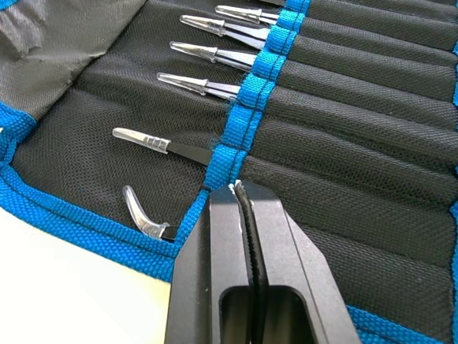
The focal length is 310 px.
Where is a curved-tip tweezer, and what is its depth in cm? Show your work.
Position in the image: (254, 37)
Endpoints: (193, 26), (266, 39)
Apparent span = sqrt((266 - 193)**2 + (39 - 26)**2) = 74 px
Real span ~ 3.7 cm
Distance from the camera = focal length * real span / apparent span = 310 * 3.7 / 74 = 15.5 cm
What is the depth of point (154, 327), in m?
0.089
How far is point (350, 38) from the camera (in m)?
0.145
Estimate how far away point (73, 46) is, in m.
0.154
